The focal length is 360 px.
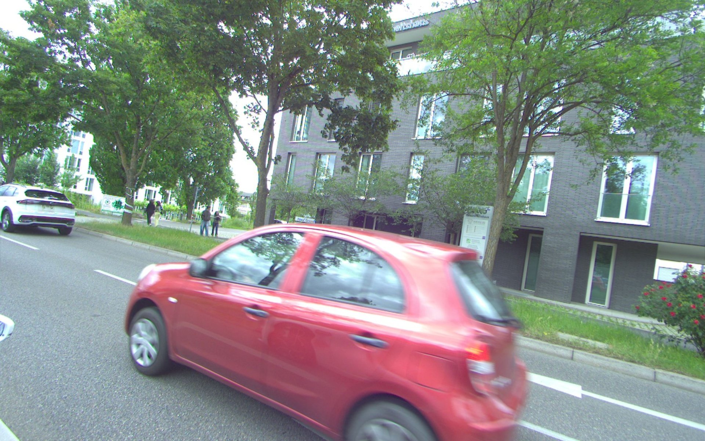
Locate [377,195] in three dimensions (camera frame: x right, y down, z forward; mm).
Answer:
(1122, -1646, 17649)

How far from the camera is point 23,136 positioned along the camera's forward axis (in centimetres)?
2529

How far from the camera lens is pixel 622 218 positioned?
1439 cm

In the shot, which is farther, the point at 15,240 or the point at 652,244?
the point at 652,244

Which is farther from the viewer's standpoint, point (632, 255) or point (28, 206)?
point (632, 255)

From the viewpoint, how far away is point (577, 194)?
49.8 feet

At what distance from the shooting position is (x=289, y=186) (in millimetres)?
21560

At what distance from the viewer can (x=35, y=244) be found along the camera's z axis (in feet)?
32.8

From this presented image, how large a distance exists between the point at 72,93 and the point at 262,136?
37.3 feet

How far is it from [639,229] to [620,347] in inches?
397

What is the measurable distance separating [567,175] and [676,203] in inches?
147

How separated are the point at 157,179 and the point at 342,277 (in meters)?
35.2

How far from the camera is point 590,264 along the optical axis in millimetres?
15848

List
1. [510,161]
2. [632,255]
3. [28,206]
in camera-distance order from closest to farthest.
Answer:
[510,161]
[28,206]
[632,255]

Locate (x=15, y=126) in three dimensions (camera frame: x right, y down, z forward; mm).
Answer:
(-23858, -7048, 25576)

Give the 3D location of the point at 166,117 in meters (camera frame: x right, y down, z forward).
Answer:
(-8.48, -4.90, 16.36)

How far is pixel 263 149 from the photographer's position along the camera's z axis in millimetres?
11772

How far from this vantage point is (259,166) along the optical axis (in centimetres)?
1194

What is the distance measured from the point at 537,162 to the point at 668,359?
17.0 ft

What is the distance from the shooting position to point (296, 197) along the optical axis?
68.2 ft

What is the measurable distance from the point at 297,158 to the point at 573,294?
710 inches

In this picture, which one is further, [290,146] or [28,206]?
[290,146]

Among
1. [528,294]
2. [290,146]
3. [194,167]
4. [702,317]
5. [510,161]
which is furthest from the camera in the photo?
[194,167]
